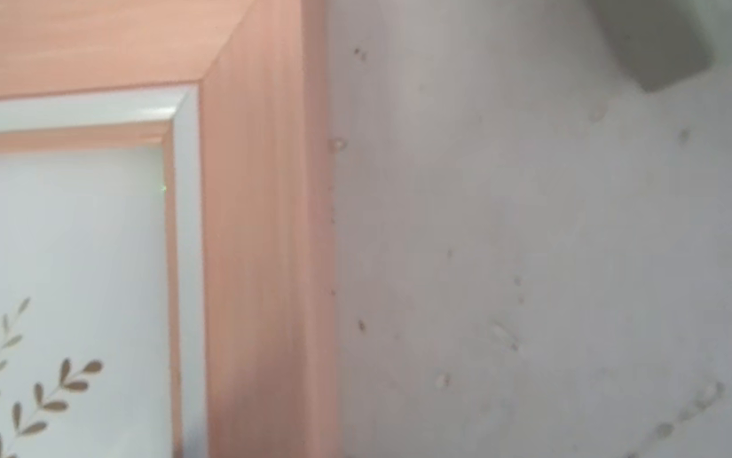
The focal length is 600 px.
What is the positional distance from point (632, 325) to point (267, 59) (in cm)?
6.6

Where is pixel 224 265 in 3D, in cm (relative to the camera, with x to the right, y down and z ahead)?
(-2.3, 0.5, 9.4)

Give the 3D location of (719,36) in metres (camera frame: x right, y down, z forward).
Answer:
(0.040, -0.022, 0.078)

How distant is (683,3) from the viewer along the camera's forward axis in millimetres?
78

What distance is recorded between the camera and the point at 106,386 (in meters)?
0.102

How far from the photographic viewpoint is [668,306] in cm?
9.8

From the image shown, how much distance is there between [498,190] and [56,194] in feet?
0.255

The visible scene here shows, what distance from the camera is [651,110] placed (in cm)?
9.6

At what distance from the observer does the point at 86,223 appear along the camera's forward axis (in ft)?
0.335

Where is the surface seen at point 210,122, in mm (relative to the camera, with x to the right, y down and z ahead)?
(-26, -16, 93)

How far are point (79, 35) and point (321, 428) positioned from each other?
7.3cm

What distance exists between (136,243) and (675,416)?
88mm

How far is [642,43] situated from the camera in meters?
0.089

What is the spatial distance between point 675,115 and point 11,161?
112mm

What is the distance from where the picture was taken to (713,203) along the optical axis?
9.7 centimetres

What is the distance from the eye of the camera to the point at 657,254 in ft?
0.321

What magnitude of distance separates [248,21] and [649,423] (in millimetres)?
82

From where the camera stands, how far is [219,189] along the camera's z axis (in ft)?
0.308
